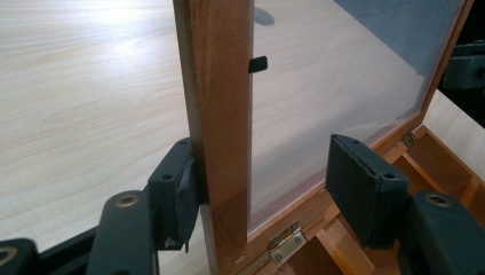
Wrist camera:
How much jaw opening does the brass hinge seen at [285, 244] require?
12 millimeters
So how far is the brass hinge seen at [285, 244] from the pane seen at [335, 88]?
78 millimeters
